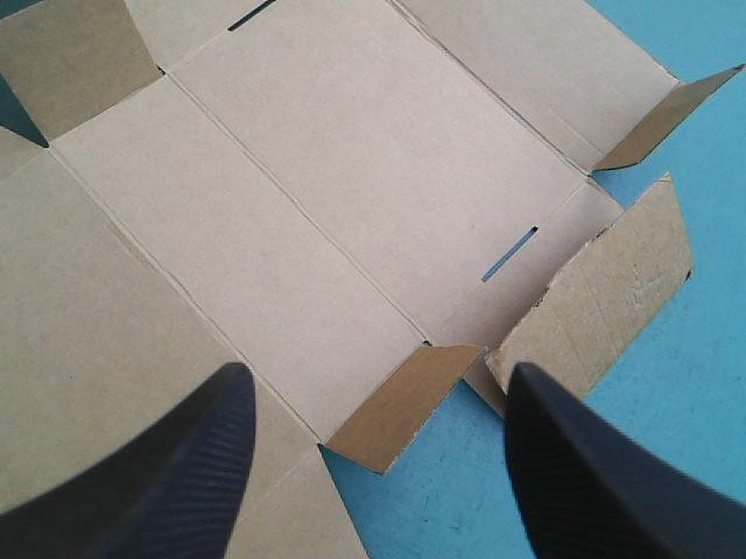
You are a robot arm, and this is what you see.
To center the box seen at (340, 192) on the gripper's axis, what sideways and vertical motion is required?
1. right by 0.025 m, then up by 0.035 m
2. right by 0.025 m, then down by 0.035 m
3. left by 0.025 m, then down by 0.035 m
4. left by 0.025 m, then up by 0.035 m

3. left by 0.025 m, then down by 0.035 m

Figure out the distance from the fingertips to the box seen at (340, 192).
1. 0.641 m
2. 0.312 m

2. 0.312 m

